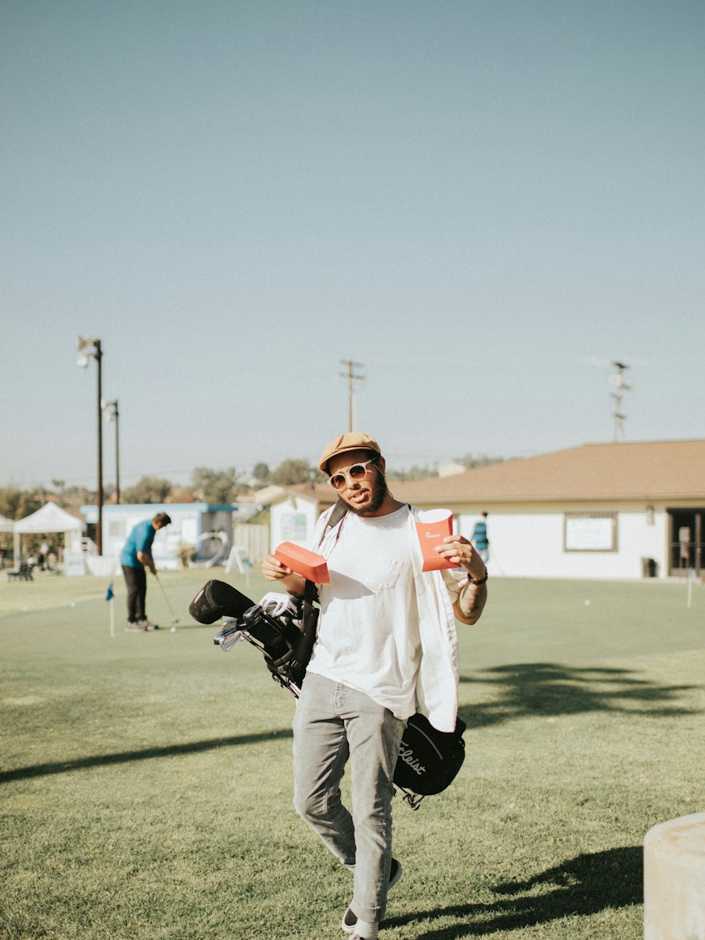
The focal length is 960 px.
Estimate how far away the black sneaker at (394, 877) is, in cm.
394.1
